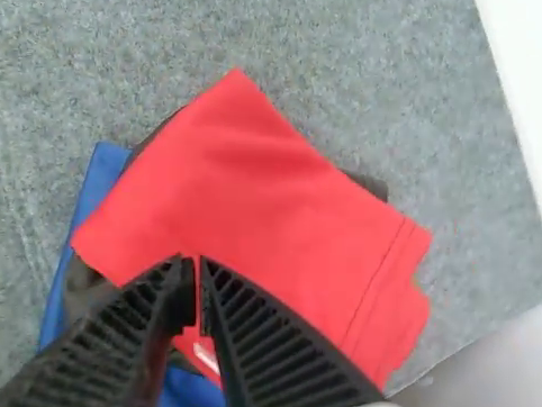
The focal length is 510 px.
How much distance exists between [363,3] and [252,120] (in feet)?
0.578

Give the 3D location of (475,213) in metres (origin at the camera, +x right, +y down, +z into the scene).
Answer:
(0.160, 0.007, 0.418)

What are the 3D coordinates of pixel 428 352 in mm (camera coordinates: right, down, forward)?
(114, 108, 386)

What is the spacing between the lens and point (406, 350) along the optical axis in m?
0.301

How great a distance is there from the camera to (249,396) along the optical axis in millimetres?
87

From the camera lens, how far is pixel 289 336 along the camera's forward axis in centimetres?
10.3

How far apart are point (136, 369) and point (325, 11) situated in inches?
13.33

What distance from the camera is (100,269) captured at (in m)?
0.228

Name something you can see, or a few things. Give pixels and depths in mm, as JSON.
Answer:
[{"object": "folded red shirt", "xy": [261, 214], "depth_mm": 269}]

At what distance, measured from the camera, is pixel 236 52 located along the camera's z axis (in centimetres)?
34.3

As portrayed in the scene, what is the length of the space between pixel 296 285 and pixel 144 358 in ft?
0.591

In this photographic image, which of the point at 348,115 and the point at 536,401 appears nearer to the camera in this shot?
the point at 348,115

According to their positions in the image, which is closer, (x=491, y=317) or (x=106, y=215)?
(x=106, y=215)

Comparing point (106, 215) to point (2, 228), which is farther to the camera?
point (2, 228)

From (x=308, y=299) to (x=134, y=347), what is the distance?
18.4 centimetres

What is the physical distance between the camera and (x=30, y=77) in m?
0.289

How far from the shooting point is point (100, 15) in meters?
0.310

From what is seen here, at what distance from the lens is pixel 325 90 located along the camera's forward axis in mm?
369
